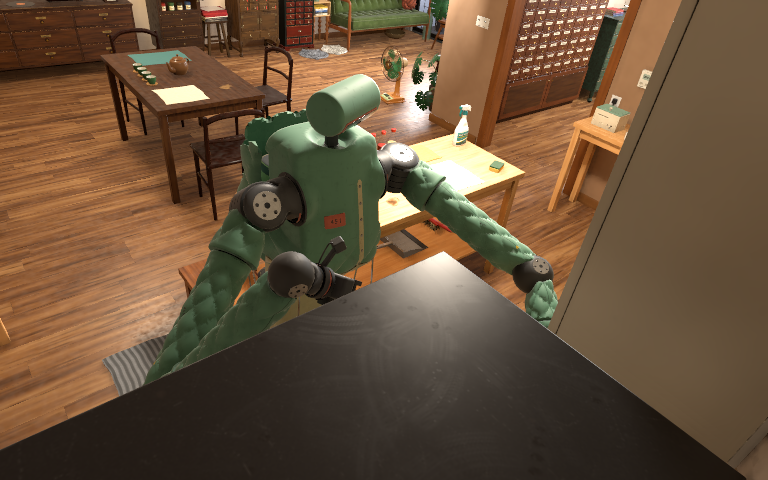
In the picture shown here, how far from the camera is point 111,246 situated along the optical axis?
338.2 centimetres

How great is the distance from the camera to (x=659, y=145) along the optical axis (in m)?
0.667

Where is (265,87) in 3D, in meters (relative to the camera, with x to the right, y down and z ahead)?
(-1.114, -1.434, 4.767)

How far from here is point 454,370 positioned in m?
0.608

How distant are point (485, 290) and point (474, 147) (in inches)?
106.72

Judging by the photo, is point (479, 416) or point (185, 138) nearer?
point (479, 416)

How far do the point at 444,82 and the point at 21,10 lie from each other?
14.118 feet

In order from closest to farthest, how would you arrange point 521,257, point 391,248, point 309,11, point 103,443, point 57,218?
1. point 103,443
2. point 521,257
3. point 391,248
4. point 57,218
5. point 309,11

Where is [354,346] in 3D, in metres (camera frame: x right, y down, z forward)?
(-0.036, 0.131, 0.623)

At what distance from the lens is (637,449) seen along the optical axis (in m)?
0.546

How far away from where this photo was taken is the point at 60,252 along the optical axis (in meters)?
3.283

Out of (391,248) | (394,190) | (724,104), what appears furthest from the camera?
(391,248)

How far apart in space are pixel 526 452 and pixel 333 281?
549 mm

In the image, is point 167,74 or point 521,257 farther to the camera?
point 167,74

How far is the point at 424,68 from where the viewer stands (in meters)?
7.215

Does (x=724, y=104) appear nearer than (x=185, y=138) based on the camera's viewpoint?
Yes

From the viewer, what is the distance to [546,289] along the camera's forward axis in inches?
56.54

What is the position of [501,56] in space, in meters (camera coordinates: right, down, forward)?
(1.086, -1.696, 4.687)

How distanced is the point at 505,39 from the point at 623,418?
4576 mm

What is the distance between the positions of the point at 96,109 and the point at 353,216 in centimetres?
467.5

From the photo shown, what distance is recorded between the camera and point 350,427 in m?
0.532

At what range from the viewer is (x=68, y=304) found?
2928 mm

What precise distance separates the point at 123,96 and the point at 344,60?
3274 millimetres
